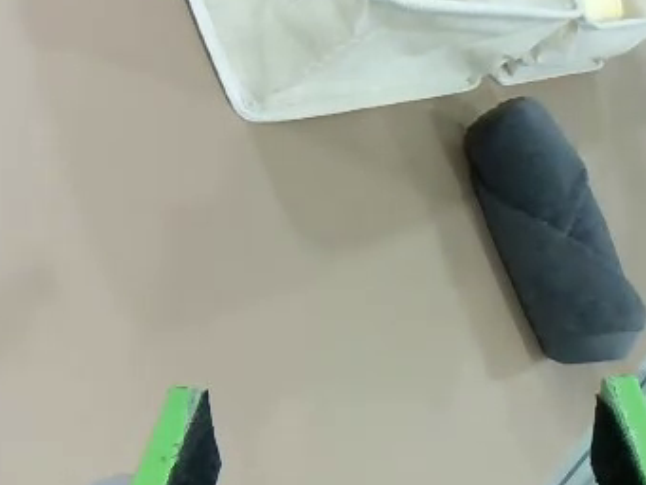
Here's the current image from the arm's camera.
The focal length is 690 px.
Swinging the camera left or right would put the dark grey towel at x=552, y=228 closer to the centre of view. Which is it?
1) right
2) left
1
Is a small rightward camera yaw a good way to centre the dark grey towel at x=552, y=228?
1) yes
2) no
1
